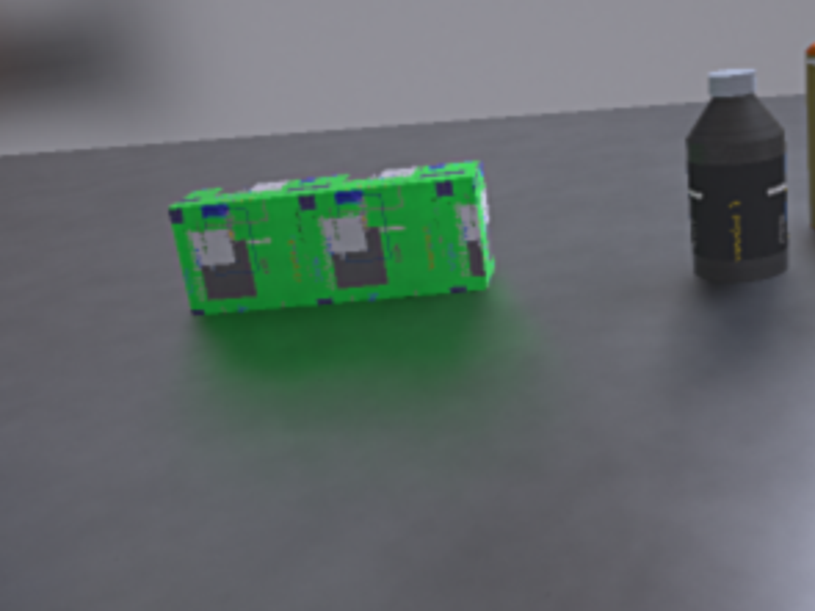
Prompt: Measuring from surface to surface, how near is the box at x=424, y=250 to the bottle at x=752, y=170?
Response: 0.14 m

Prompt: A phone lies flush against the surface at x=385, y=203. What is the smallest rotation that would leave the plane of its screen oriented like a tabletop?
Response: 90°

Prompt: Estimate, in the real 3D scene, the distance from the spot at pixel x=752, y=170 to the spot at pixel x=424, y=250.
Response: 0.23 m

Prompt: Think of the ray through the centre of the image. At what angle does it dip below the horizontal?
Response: 18°

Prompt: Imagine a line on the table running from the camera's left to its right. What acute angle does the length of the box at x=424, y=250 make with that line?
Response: 10°

